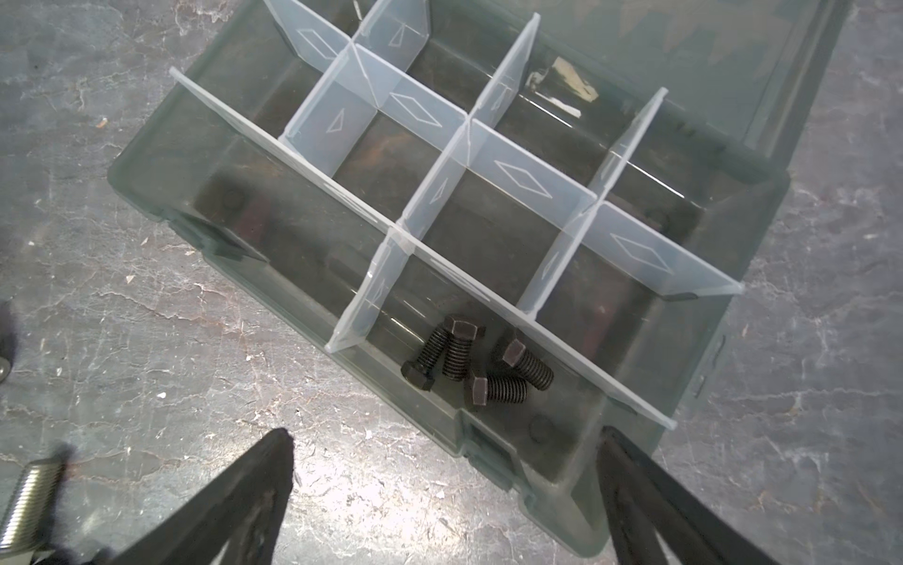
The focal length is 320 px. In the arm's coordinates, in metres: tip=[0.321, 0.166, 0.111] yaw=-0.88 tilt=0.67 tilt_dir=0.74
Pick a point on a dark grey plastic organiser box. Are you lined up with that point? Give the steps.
Dark grey plastic organiser box: at (146, 186)
Spot straight below the gripper: (446, 395)
Offset right in the image ≈ -0.170 m
Offset up in the image ≈ 0.110 m
Image right, in the arm's axes = (cos(yaw), sin(yaw)) = (cos(-0.88), sin(-0.88)) = (0.637, -0.771)
Image up, in the arm's axes = (-sin(yaw), cos(yaw)) = (0.771, 0.637)
Move = offset right × image right + offset up × image up = -0.170 × (0.637, -0.771) + 0.110 × (0.771, 0.637) = (-0.023, 0.201) m
Goal = tip + move = (0.321, 0.166) + (-0.023, 0.201) = (0.298, 0.367) m
Length of the move = √((-0.023)² + 0.201²) = 0.202 m
Lined up (within 0.02 m)? 0.202 ≥ 0.02, so no
